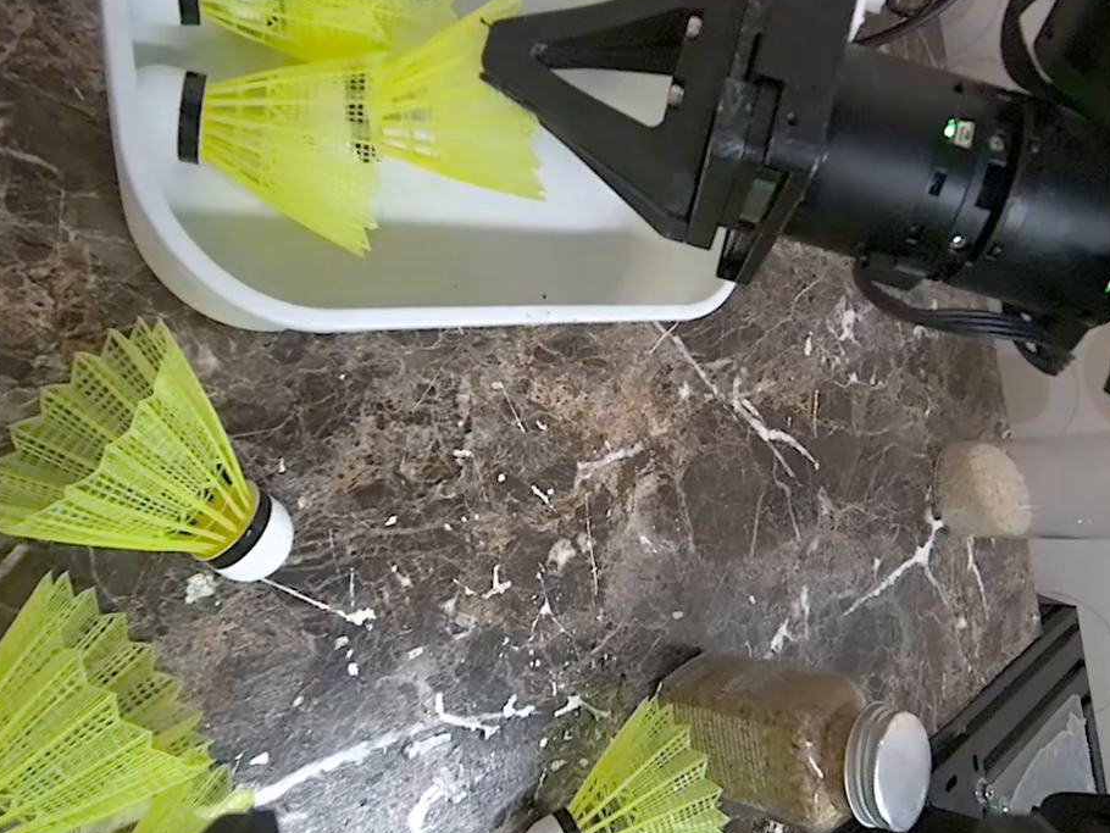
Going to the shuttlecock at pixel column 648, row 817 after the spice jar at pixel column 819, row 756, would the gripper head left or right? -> left
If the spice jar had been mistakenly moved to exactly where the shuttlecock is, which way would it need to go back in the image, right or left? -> right
